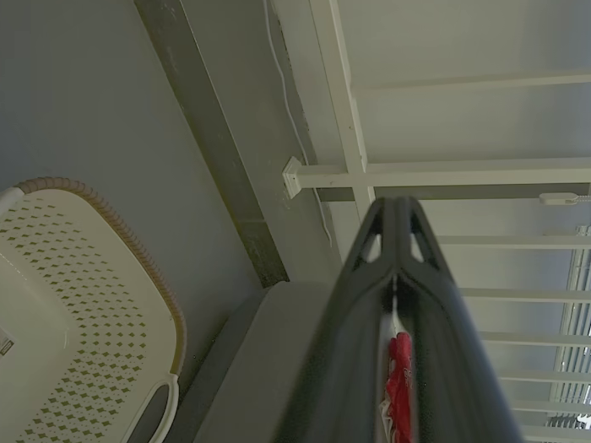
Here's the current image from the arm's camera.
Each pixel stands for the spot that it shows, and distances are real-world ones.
The spot at pixel column 252, row 87 and the spot at pixel column 7, row 159 sit about 17 inches from each other.
The depth at the spot at pixel column 7, row 159 is 19 inches.
The spot at pixel column 530, row 139 sits 37 inches from the camera.
Between the spot at pixel column 97, row 233 and the spot at pixel column 349, row 225, the greater distance from the camera belongs to the spot at pixel column 349, row 225.
The picture puts the spot at pixel column 380, row 33 at a depth of 36 inches.
